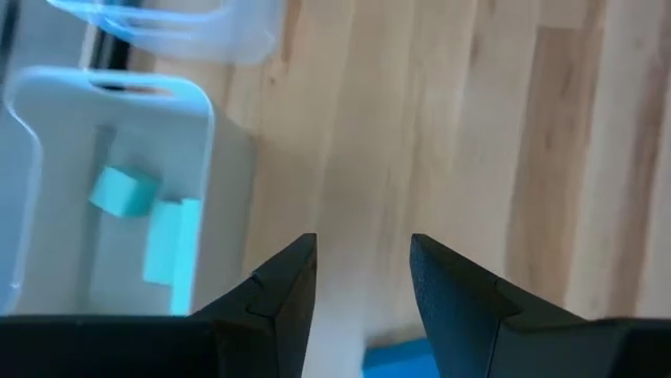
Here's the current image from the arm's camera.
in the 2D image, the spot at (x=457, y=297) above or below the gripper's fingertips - Below
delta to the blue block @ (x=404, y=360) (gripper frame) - Right: 3.0 cm, down: 11.3 cm and forward: 6.4 cm
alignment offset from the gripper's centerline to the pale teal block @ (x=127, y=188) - Left: 16.2 cm and down: 2.4 cm
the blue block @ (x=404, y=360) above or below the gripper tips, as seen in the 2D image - Below
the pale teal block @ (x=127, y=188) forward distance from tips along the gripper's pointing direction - 13.1 cm
